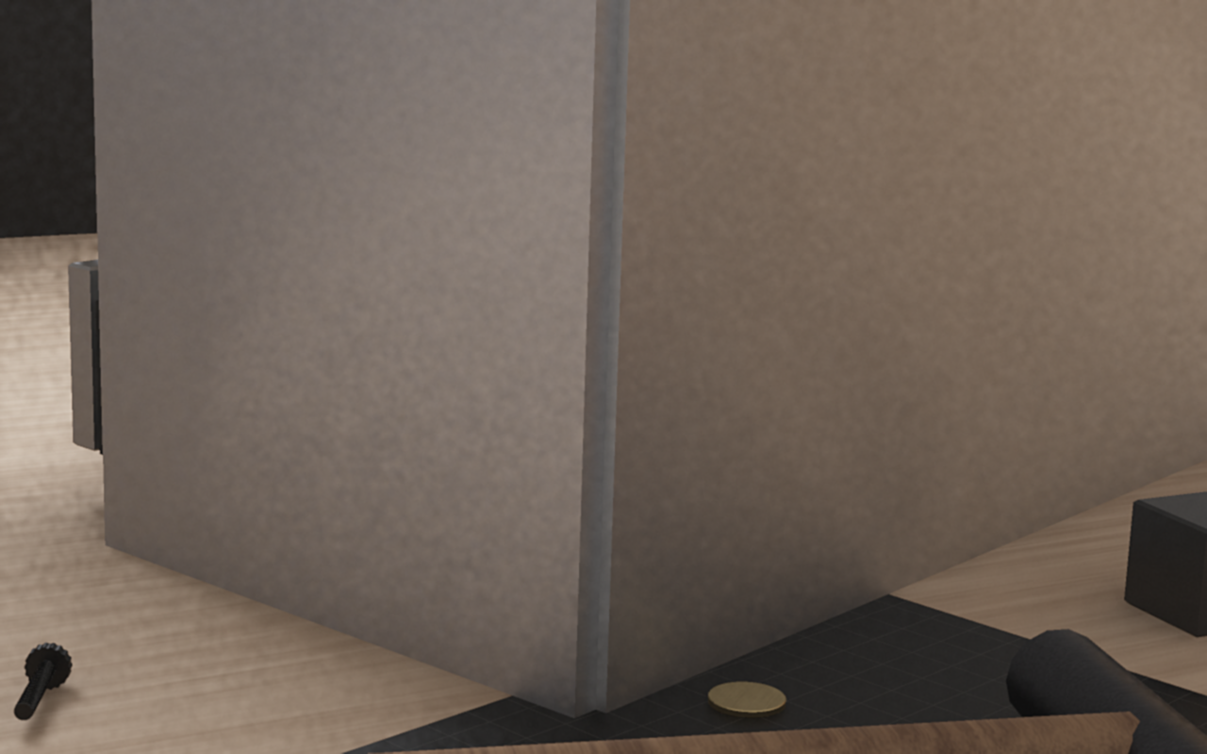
How far is point (110, 578) beyond the coin at (747, 699) as seen from the camera? Tell me briefly. Around 85 mm, I think.
How far is point (1059, 599) beyond point (1129, 744) as seen from the camera? Tell me briefly. Around 166 mm, I think.
How far would I have to move to get from the bolt at (42, 676) to the coin at (747, 699) in a straight line? Tell me briefly. Around 183 mm.
how far away is point (1059, 599) from point (569, 408)
Tell me briefly. Just about 201 mm.
